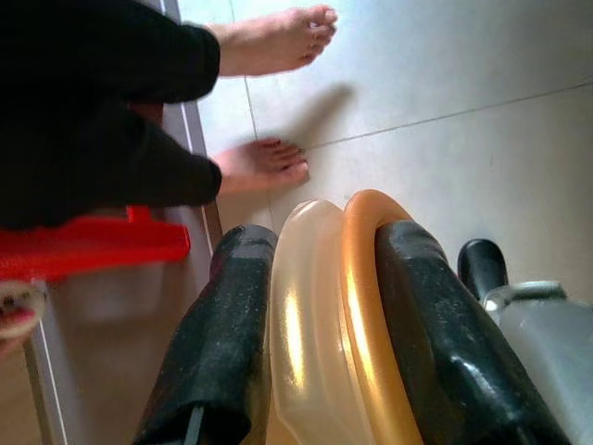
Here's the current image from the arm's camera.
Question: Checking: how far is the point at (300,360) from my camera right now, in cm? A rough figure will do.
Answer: 7 centimeters

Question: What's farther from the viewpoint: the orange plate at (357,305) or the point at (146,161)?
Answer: the point at (146,161)

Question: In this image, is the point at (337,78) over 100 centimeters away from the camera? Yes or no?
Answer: no

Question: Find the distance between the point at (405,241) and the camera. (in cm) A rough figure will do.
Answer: 8 centimeters

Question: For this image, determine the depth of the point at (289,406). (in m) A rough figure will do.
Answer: 0.07 meters

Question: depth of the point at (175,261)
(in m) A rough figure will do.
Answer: 0.69 meters

